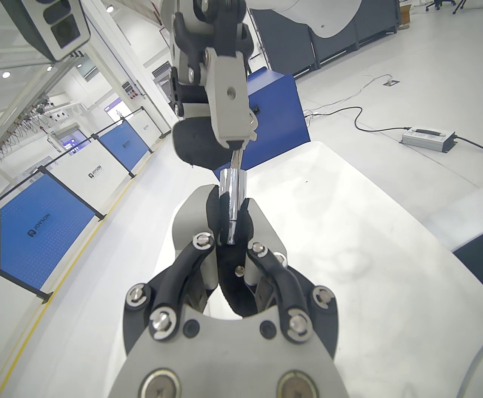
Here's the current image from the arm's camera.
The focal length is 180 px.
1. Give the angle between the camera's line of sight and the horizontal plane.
34°
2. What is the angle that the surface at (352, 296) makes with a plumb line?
90°
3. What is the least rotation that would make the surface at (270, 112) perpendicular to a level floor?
2°
